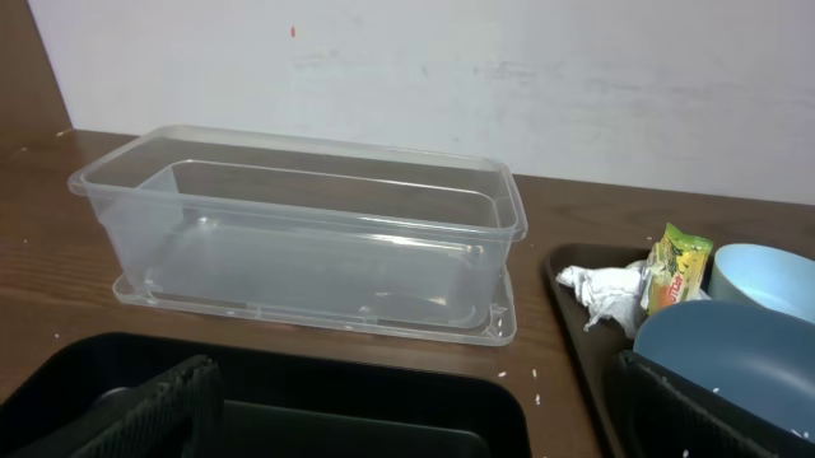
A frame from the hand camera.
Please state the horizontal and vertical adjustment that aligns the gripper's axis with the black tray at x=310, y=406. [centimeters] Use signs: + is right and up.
-6.3, -14.3

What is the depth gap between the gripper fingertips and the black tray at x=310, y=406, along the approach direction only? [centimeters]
11.4

